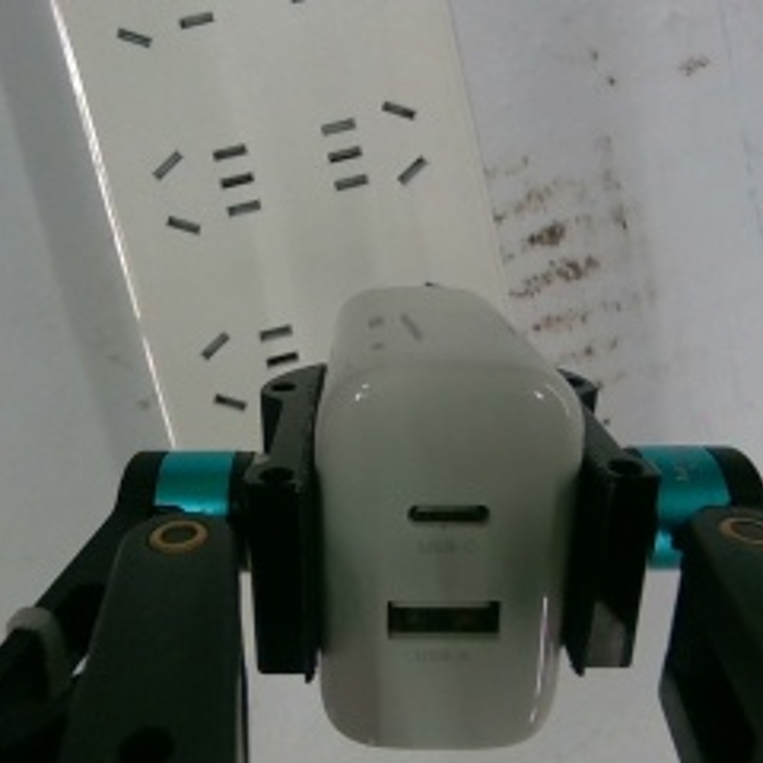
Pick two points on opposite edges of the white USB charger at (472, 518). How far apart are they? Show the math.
True size ≈ 2.9 cm
Opposite edges: (322, 518), (570, 518)
Size in the image = 570 - 322 = 248 px
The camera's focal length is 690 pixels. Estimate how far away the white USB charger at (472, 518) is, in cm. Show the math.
Distance from the camera = focal length · true size / size in the image = 690 · 2.9 / 248 = 8.1 cm
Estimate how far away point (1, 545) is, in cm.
19.3
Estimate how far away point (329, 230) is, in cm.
15.9
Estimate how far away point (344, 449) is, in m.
0.077
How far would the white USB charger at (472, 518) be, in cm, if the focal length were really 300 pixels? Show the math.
Distance from the camera = focal length · true size / size in the image = 300 · 2.9 / 248 = 3.5 cm
